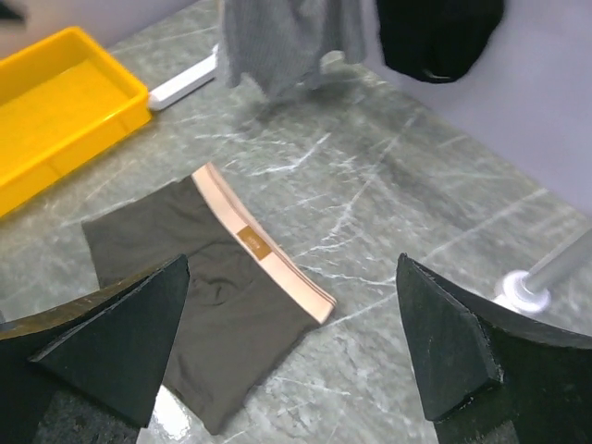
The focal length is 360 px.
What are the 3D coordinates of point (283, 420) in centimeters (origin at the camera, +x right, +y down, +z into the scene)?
(-2.3, 23.4, 42.1)

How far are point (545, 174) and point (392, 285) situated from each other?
1.010 ft

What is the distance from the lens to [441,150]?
60.3 cm

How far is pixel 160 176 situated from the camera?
22.82 inches

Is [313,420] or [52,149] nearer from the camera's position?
[313,420]

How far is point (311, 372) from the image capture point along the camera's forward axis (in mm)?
446

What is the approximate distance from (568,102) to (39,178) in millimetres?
757

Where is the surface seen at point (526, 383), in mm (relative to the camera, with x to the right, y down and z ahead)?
(38, 28, 61)

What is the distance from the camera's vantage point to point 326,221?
0.542m

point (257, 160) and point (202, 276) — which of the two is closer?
point (202, 276)

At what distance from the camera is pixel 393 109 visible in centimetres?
64.5

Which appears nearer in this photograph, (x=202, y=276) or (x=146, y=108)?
(x=202, y=276)

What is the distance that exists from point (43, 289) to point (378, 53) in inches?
25.76

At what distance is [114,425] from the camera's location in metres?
0.093

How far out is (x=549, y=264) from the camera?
410 mm

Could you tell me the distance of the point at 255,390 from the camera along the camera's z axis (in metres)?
0.436

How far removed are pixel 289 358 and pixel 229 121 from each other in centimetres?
40.4
